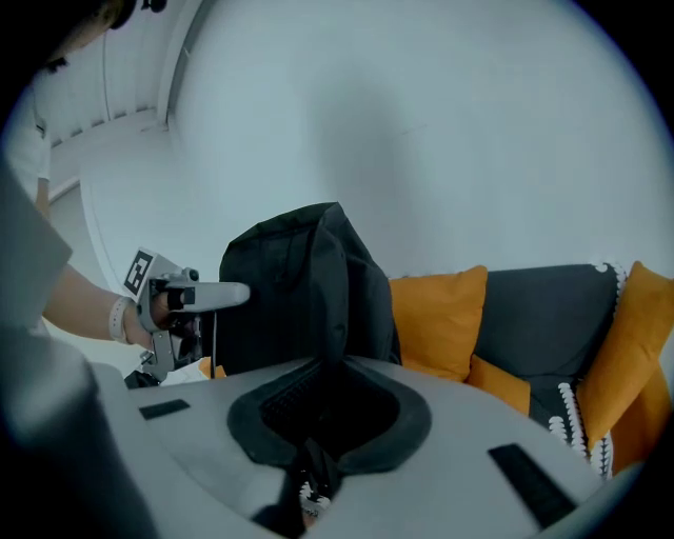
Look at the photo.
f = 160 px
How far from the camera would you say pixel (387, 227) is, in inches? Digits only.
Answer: 16.7
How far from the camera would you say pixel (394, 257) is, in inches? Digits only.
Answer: 17.9
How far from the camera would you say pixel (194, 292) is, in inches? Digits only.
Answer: 5.0
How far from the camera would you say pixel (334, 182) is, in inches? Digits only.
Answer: 17.2
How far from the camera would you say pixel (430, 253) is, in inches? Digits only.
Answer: 15.2
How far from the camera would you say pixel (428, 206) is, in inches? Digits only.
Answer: 13.2
